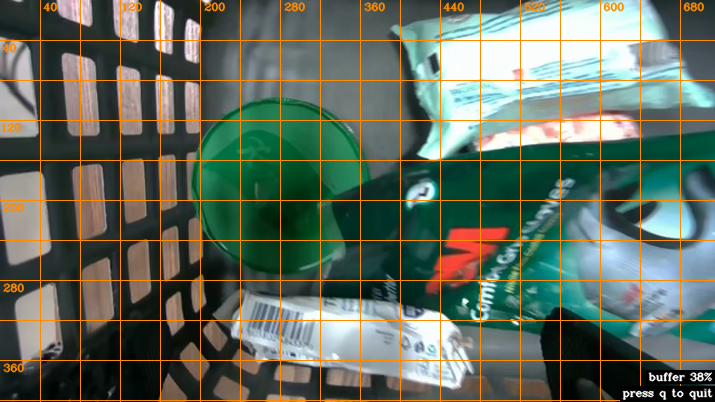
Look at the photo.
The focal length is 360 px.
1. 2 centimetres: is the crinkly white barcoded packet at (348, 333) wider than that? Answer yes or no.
Yes
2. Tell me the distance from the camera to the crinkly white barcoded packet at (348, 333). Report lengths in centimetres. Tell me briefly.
It's about 17 centimetres away.
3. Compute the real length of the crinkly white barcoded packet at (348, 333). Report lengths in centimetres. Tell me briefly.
About 11 centimetres.
